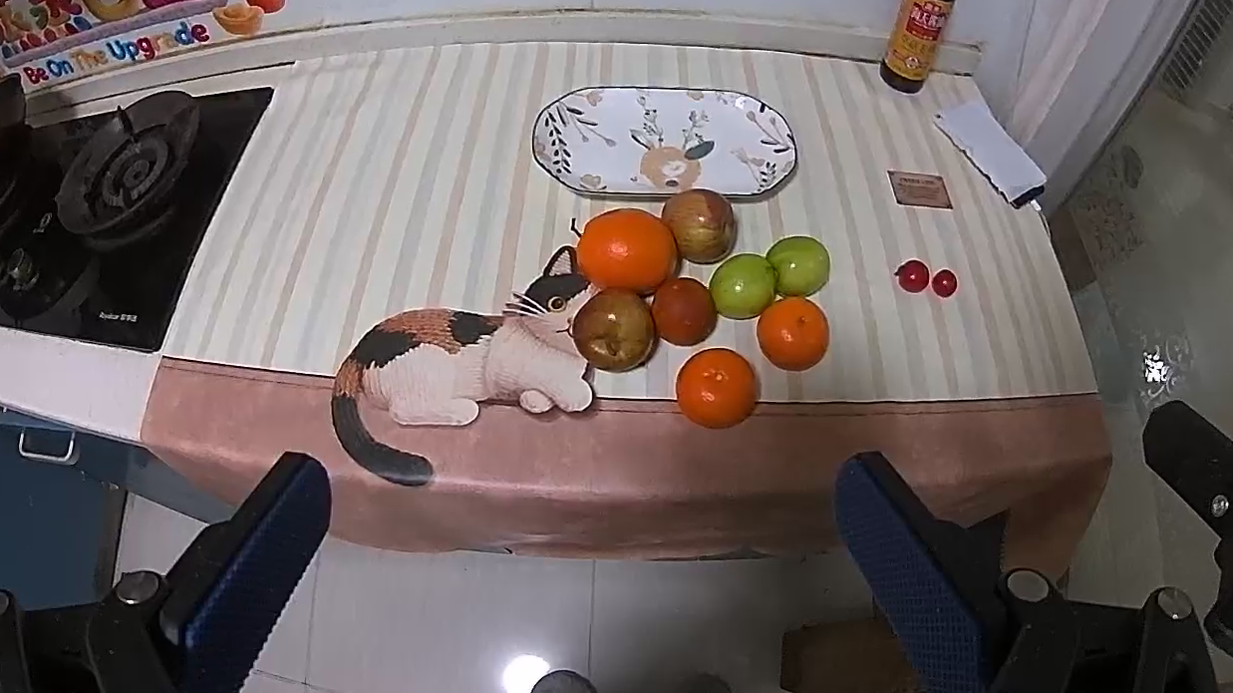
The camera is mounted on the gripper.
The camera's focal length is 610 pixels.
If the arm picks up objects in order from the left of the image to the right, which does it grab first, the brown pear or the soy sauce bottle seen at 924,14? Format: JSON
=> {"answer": "the brown pear"}
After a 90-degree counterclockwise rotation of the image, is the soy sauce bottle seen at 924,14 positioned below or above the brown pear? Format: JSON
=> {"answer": "above"}
